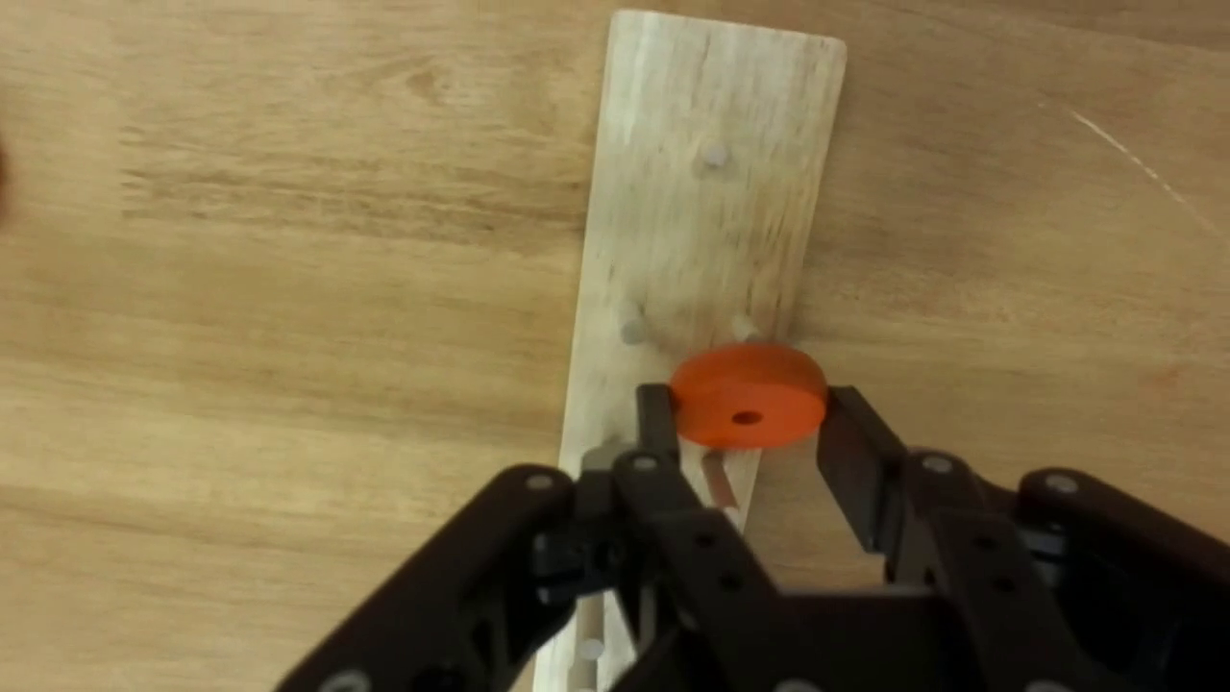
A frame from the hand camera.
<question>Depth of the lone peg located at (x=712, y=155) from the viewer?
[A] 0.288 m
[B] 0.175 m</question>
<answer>[B] 0.175 m</answer>
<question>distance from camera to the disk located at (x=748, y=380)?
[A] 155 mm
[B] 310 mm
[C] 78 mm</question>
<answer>[A] 155 mm</answer>
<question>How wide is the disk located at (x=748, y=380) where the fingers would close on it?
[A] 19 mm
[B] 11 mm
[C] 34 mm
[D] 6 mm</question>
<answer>[C] 34 mm</answer>
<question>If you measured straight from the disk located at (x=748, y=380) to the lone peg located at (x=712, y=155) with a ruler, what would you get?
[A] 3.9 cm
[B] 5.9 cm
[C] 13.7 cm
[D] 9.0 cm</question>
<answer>[B] 5.9 cm</answer>
